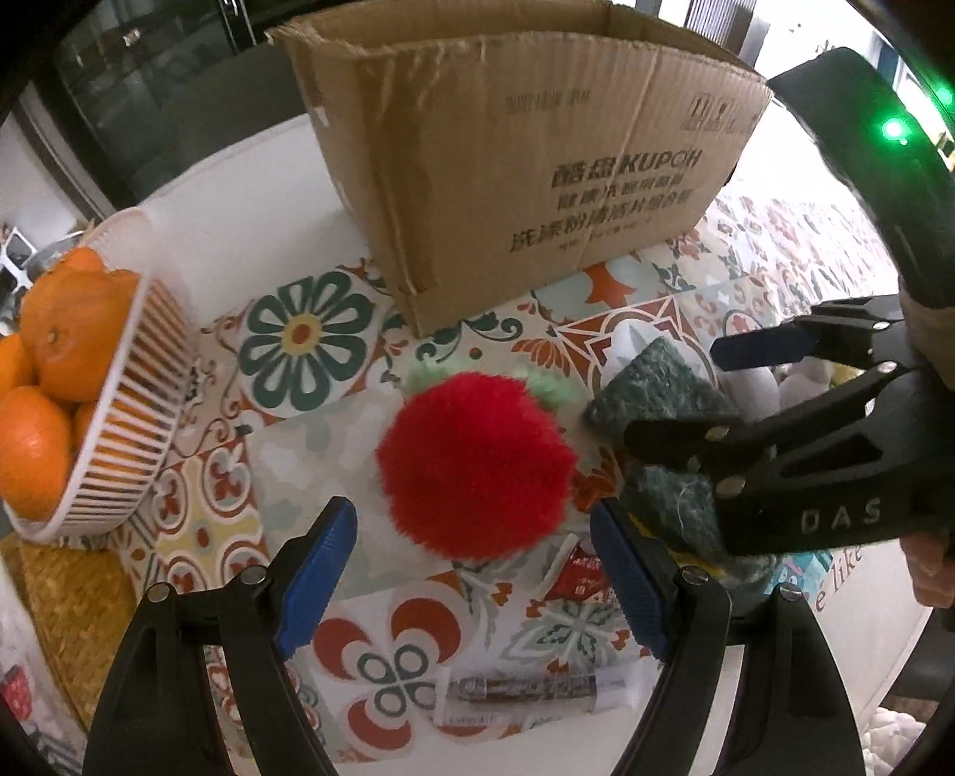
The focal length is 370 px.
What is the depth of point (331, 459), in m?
0.176
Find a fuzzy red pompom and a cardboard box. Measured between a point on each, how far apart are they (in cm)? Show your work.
Fuzzy red pompom: at (476, 464), depth ≈ 11.2 cm
Cardboard box: at (505, 147), depth ≈ 9.7 cm
Gap across the image ≈ 10.2 cm
Depth gap = 11.2 - 9.7 = 1.5 cm
Distance = √(gap across the image² + depth gap²) = √(10.2² + 1.5²) = 10.3 cm
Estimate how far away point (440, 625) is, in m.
0.151
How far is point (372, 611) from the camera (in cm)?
15.2
